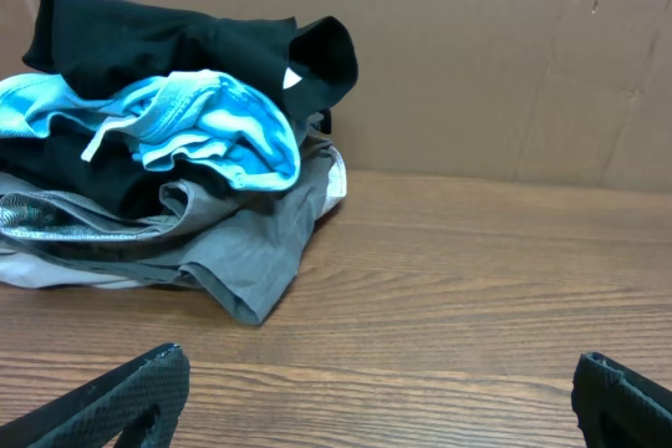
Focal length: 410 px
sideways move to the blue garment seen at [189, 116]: 13 centimetres to the left
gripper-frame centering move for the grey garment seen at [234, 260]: 11 centimetres to the left, then 9 centimetres down
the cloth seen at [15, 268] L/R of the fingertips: left
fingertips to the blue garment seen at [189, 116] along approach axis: 21 centimetres
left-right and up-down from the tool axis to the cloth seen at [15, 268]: 30 centimetres to the left, then 10 centimetres down
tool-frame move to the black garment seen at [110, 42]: 19 centimetres to the left, then 6 centimetres up, then 23 centimetres forward
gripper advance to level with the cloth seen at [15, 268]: 20 centimetres
